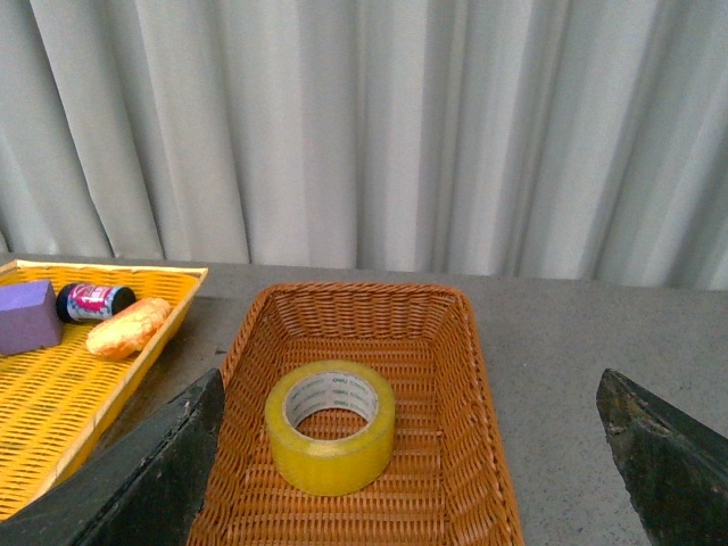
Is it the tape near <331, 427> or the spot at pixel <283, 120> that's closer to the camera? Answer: the tape near <331, 427>
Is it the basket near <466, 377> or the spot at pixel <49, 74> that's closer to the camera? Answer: the basket near <466, 377>
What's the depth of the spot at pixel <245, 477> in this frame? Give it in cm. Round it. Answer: ~38 cm
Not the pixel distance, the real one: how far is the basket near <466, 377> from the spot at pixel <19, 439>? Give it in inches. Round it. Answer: ~17 in
